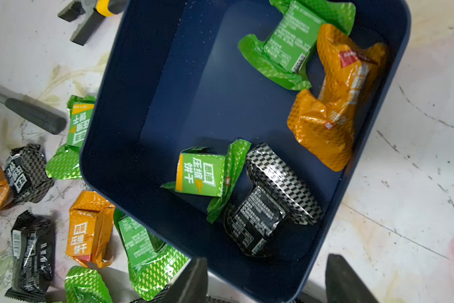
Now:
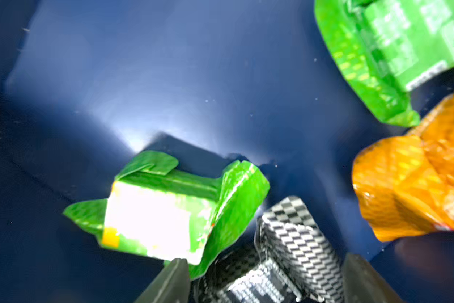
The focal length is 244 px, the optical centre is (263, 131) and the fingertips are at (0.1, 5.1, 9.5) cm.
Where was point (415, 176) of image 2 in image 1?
[309, 107]
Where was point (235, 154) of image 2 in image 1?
[236, 137]
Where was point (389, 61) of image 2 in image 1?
[280, 62]
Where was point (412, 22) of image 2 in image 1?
[282, 45]
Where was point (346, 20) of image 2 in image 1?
[261, 55]
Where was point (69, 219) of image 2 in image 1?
[161, 190]
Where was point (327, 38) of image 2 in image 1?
[254, 65]
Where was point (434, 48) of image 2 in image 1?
[295, 50]
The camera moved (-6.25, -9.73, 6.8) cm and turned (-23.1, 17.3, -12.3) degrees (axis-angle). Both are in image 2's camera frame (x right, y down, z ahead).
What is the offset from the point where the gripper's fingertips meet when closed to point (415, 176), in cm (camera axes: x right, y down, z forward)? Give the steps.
In image 1: (309, 107)
Lens distortion: small
With the camera's turn undone = (309, 107) rotated by (23.1, -17.3, 12.3) degrees = (251, 2)
Shift in y = 2 − 176 = -174 px
Pixels from centre = 2 − 131 = -129 px
Depth = (focal length × move down − pixels from centre × move ahead) / shift = (244 × (-9.73) − (-129) × 6.8) / (-174) = (-2374.12 − (-877.2)) / (-174) = -1496.92 / (-174) = 8.6 cm
Right of the camera = (x − centre x) × depth / focal length = (415 − 263) × 8.6 / 244 = 5.4 cm
Down from the camera = (y − centre y) × depth / focal length = (176 − 131) × 8.6 / 244 = 1.6 cm
From the fingertips = (right, down, depth) − fingertips = (5.4, 1.6, 8.6) − (0.1, 5.1, 9.5) = (5.3, -3.5, -0.9) cm
Between the fingers? no
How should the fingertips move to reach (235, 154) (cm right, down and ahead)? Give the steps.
In image 1: (236, 137)
Lens distortion: small
With the camera's turn undone = (236, 137) rotated by (23.1, -17.3, 12.3) degrees = (161, 13)
Shift in y = 13 − 154 = -141 px
Pixels from centre = 13 − 131 = -118 px
Depth = (focal length × move down − pixels from centre × move ahead) / shift = (244 × (-9.73) − (-118) × 6.8) / (-141) = (-2374.12 − (-802.4)) / (-141) = -1571.72 / (-141) = 11.1 cm
Right of the camera = (x − centre x) × depth / focal length = (235 − 263) × 11.1 / 244 = -1.3 cm
Down from the camera = (y − centre y) × depth / focal length = (154 − 131) × 11.1 / 244 = 1.0 cm
From the fingertips = (right, down, depth) − fingertips = (-1.3, 1.0, 11.1) − (0.1, 5.1, 9.5) = (-1.4, -4.1, 1.6) cm
Between the fingers? no
